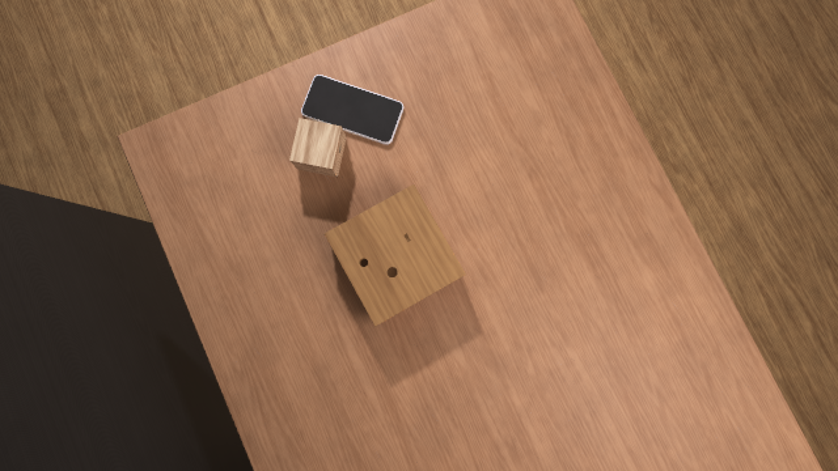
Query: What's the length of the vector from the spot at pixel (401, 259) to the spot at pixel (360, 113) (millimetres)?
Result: 243 mm
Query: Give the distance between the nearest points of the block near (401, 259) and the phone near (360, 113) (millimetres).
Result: 83 mm
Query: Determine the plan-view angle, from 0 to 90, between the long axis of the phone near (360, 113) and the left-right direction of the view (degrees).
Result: 19°
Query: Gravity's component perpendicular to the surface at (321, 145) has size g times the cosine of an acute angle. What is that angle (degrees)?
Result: 0°
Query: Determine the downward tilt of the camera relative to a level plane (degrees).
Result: 83°
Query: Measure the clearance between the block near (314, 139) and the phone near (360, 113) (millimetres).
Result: 8 mm
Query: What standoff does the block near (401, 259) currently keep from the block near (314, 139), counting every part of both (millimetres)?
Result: 77 mm
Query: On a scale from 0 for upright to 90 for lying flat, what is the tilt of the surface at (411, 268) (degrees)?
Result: 90°
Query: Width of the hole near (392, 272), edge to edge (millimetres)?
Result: 15 mm
